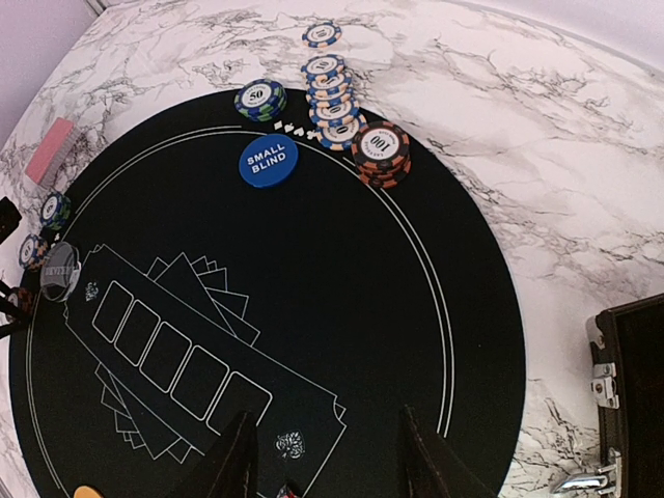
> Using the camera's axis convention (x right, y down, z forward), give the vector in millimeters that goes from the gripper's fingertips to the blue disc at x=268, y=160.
(-44, -119, 176)
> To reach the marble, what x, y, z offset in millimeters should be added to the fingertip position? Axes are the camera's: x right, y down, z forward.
(174, -151, 143)
